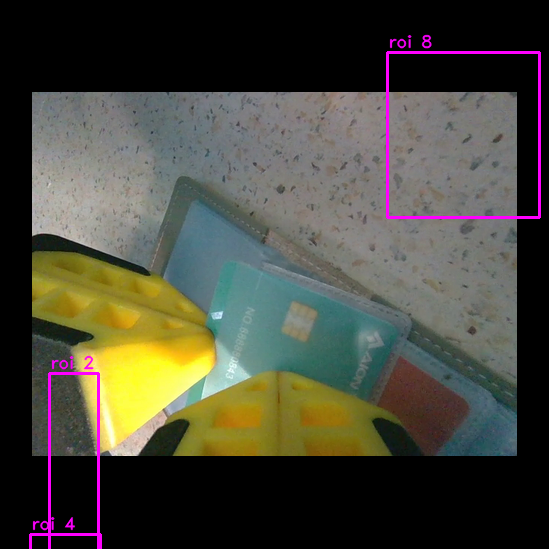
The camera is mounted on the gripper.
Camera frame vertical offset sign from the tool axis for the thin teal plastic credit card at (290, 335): up
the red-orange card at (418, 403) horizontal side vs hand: right
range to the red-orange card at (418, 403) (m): 0.08
